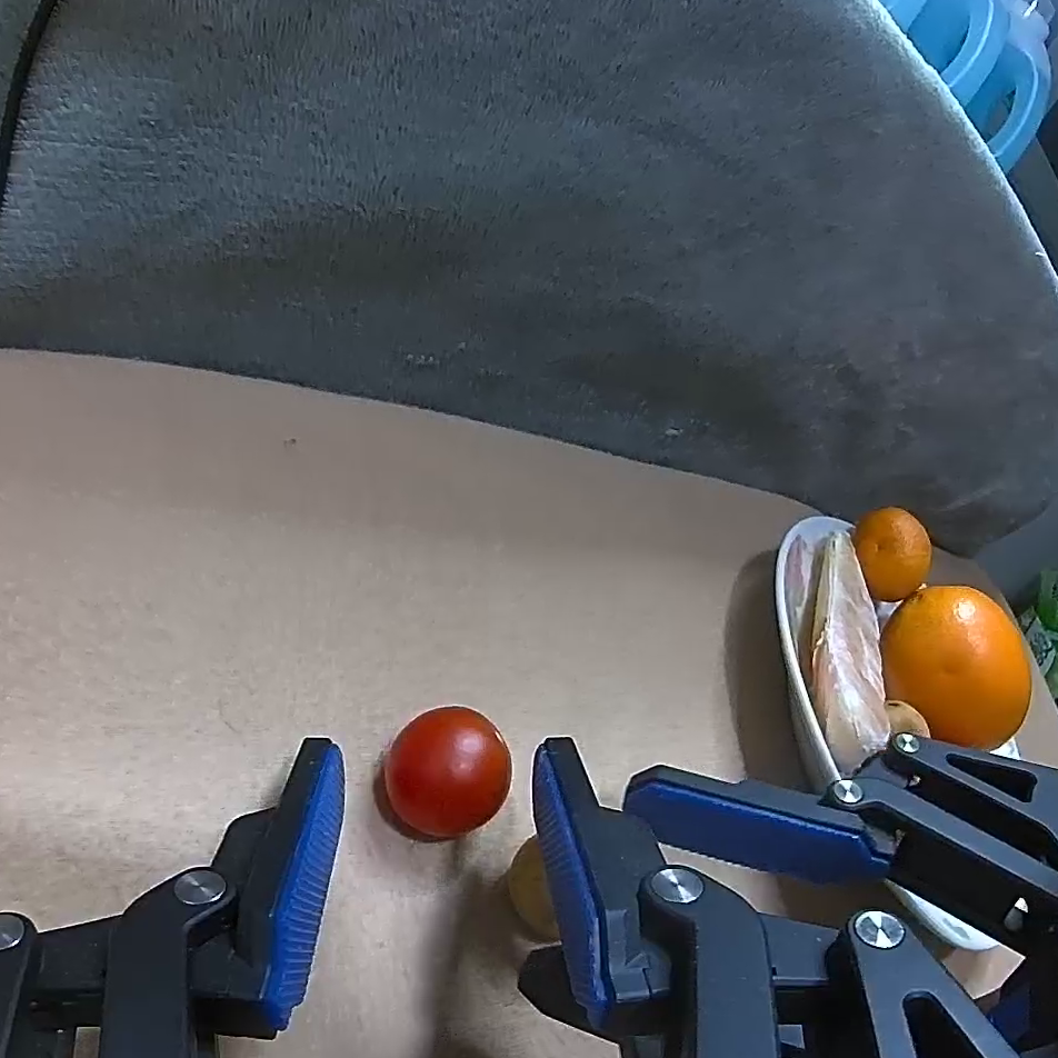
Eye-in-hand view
Comparing how far the grey blanket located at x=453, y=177 and the red tomato are from the camera, the farther is the grey blanket.
Side to side, the width of the red tomato is about 2.7cm.
